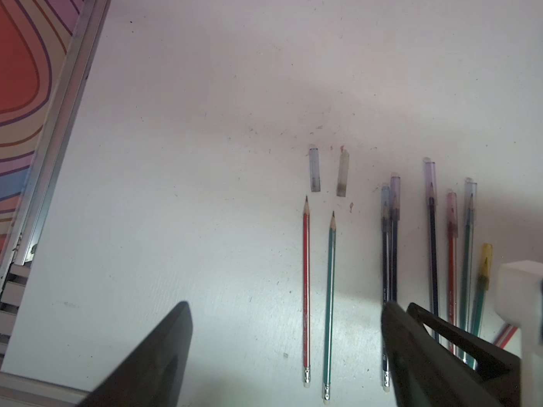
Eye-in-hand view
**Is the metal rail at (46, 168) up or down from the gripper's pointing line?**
down

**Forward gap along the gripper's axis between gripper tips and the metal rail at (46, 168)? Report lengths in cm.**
21.5

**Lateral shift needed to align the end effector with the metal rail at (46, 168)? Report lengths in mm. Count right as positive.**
-286

